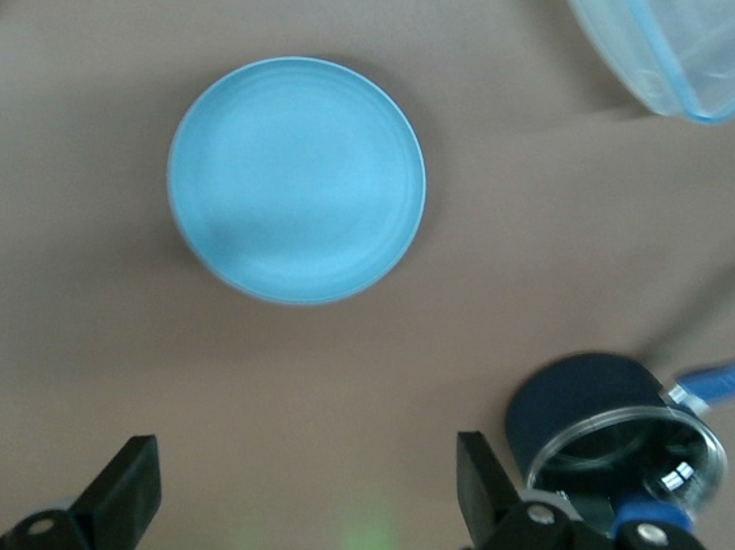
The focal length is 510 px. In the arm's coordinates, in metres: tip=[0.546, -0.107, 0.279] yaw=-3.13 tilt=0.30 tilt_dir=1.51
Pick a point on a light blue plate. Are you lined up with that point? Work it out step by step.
Light blue plate: pixel (297, 167)
Where the gripper would land: (333, 188)
Offset right in the picture ≈ -0.029 m
Offset up in the picture ≈ 0.018 m
Picture right, in the arm's axes = (cos(yaw), sin(yaw)) = (cos(-3.13), sin(-3.13)) = (-1.000, -0.012)
Picture up, in the arm's axes = (-sin(yaw), cos(yaw)) = (0.012, -1.000)
Move = offset right * picture right + offset up * picture up = -0.029 * (-1.000, -0.012) + 0.018 * (0.012, -1.000) = (0.029, -0.018) m
Target = tip + move = (0.546, -0.107) + (0.029, -0.018) = (0.575, -0.125) m
Distance to move = sqrt(0.029^2 + (-0.018)^2) = 0.034 m
Lined up (within 0.02 m)? 0.034 >= 0.02, so no
